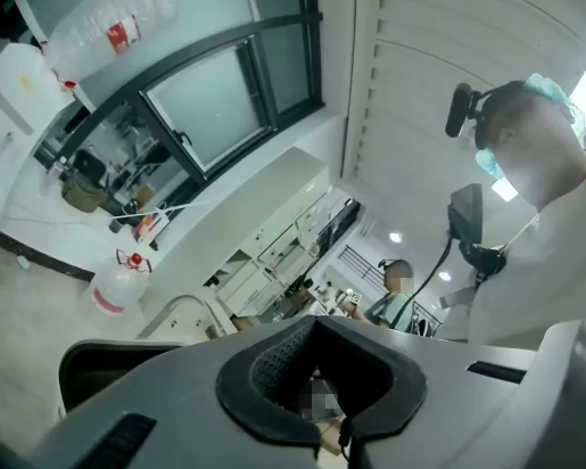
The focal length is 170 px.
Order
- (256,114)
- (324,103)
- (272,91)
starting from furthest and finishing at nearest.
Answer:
(324,103) → (256,114) → (272,91)

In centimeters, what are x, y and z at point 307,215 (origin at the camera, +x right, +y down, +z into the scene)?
(13.6, -17.5, 158.0)

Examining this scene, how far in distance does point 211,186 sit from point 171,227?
482mm

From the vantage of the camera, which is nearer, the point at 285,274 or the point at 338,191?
the point at 285,274

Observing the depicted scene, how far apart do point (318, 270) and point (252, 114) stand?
4.152 metres

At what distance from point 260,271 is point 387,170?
6.562 feet

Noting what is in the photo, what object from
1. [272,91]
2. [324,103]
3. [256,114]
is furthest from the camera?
[324,103]

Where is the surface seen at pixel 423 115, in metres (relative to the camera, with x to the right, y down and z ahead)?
(1.178, -1.111, 1.122)

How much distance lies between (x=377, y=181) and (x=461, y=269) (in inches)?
91.42

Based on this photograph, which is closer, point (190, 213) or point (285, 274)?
point (190, 213)

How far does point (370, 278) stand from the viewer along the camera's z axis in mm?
4440

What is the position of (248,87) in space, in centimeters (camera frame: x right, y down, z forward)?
(-38.1, -117.1, 111.3)

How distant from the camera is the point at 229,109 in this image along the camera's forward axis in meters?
1.161

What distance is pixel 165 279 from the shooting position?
1133 millimetres

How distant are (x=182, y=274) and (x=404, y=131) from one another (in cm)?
239.1

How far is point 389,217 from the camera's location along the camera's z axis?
2592 millimetres

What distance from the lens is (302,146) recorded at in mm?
1523

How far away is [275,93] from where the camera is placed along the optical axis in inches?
54.35

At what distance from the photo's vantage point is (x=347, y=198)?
3.496m

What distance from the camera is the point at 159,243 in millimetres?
1260

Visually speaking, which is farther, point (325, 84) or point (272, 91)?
point (325, 84)

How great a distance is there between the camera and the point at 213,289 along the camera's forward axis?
4.323 ft

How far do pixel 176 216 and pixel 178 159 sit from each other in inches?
18.81
